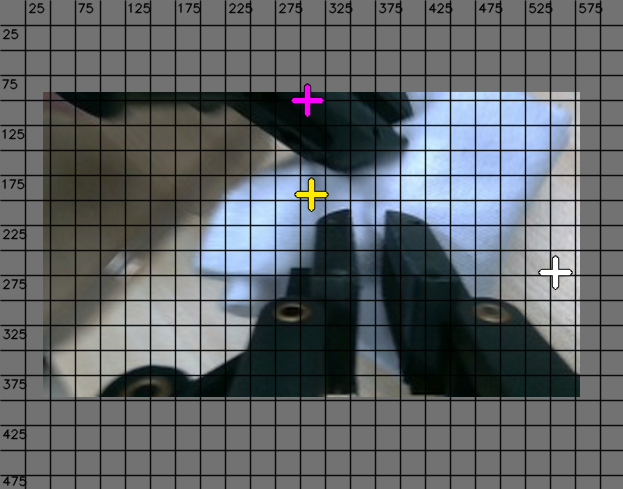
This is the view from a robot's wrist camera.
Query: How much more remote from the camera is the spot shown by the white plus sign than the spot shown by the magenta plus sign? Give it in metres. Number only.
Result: 0.032
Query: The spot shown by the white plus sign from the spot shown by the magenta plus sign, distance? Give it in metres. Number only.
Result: 0.096
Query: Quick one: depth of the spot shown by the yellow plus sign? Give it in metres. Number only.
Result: 0.105
